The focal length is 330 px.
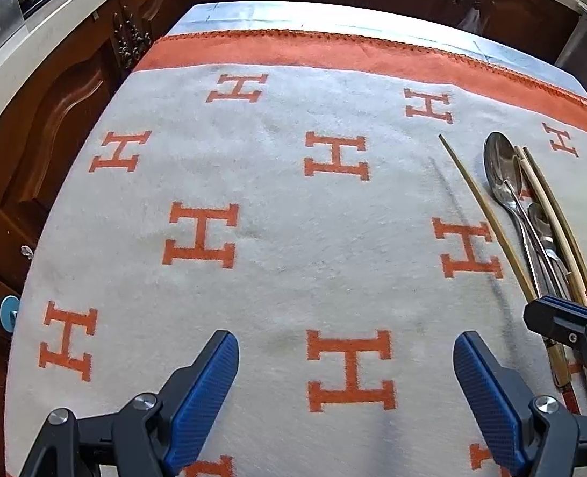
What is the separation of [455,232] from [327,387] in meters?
0.13

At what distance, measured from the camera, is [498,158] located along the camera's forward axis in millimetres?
215

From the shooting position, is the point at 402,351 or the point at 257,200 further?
the point at 257,200

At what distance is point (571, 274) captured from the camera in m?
0.17

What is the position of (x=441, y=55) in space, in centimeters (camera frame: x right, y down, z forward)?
(16.6, -22.0, 32.0)

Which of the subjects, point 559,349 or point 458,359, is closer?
point 458,359

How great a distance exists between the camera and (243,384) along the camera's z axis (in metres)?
0.16

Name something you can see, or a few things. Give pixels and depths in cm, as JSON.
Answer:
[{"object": "blanket", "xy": [263, 261], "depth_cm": 19.2}]

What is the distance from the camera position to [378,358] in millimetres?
165

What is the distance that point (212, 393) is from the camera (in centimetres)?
9.5

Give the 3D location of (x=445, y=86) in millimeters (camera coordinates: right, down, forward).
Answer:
(151, -159, 289)

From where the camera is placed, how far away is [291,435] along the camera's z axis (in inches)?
5.71

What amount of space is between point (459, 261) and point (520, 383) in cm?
13.2

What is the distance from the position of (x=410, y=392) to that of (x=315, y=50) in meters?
0.33

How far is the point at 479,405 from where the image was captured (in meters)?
0.08

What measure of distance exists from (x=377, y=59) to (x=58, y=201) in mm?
327

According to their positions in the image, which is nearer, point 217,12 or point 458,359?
point 458,359

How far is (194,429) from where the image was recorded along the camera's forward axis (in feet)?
0.26
